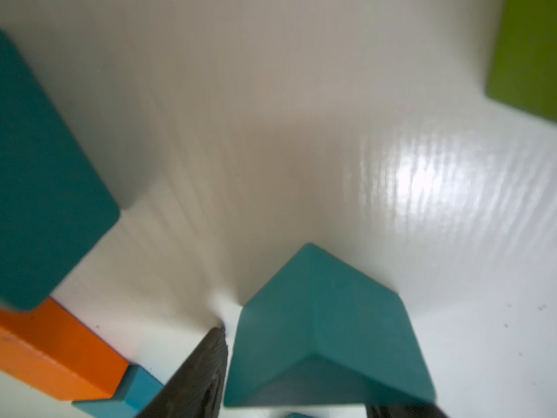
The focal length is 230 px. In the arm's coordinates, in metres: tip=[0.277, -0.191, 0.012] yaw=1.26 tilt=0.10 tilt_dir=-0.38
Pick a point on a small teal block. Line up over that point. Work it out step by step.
Small teal block: pixel (139, 388)
Spot straight below the gripper: (293, 333)
Error right in the picture ≈ -0.075 m
Error up in the picture ≈ -0.037 m
Picture right, in the arm's axes = (cos(yaw), sin(yaw)) = (cos(1.26), sin(1.26)) = (0.306, 0.952)
Picture up, in the arm's axes = (-sin(yaw), cos(yaw)) = (-0.952, 0.306)
Move = error right × picture right + error up × picture up = -0.075 × (0.306, 0.952) + (-0.037) × (-0.952, 0.306) = (0.012, -0.083) m
Target = tip + move = (0.277, -0.191) + (0.012, -0.083) = (0.289, -0.274) m
Distance to move = √(0.012² + (-0.083)²) = 0.084 m
Lined up before moving (within 0.02 m)? 0.084 ≥ 0.02, so no
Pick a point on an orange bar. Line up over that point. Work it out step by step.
Orange bar: pixel (39, 344)
Spot straight below the gripper: (293, 333)
Error right in the picture ≈ -0.089 m
Error up in the picture ≈ 0.012 m, ignoring height (the point only appears below the landing spot because of the viewpoint)
Picture right, in the arm's axes = (cos(yaw), sin(yaw)) = (cos(1.26), sin(1.26)) = (0.306, 0.952)
Picture up, in the arm's axes = (-sin(yaw), cos(yaw)) = (-0.952, 0.306)
Move = error right × picture right + error up × picture up = -0.089 × (0.306, 0.952) + 0.012 × (-0.952, 0.306) = (-0.039, -0.081) m
Target = tip + move = (0.277, -0.191) + (-0.039, -0.081) = (0.238, -0.272) m
Distance to move = √((-0.039)² + (-0.081)²) = 0.090 m
Lined up before moving (within 0.02 m)? 0.090 ≥ 0.02, so no
